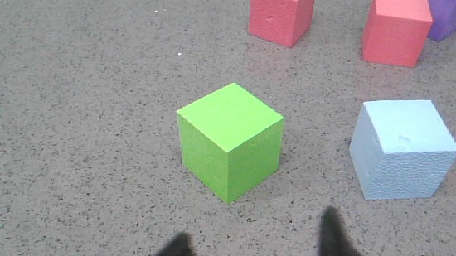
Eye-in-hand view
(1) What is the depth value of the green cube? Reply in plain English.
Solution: I'd estimate 11.9 inches.
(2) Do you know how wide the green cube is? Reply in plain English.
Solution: I'd say 3.5 inches.
